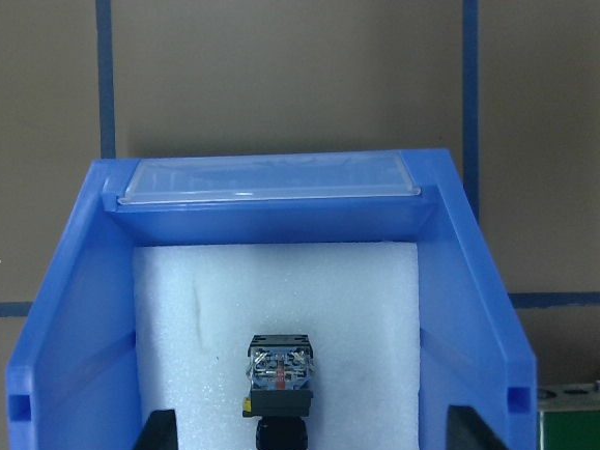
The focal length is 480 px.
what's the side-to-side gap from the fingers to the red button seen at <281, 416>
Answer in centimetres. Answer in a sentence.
Compared with the fingertips, the red button seen at <281, 416> sits off to the side by 0.8 centimeters left.

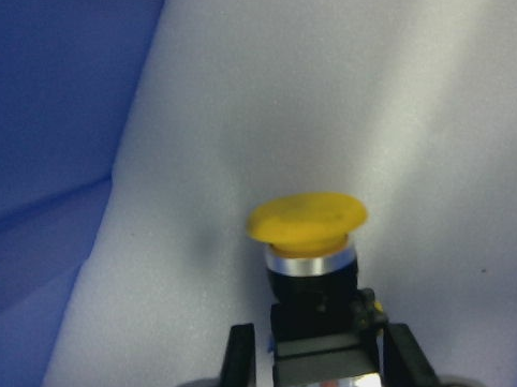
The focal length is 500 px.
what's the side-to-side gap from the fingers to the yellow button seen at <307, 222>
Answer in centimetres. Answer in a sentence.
Compared with the fingertips, the yellow button seen at <307, 222> sits off to the side by 0.4 centimeters left.

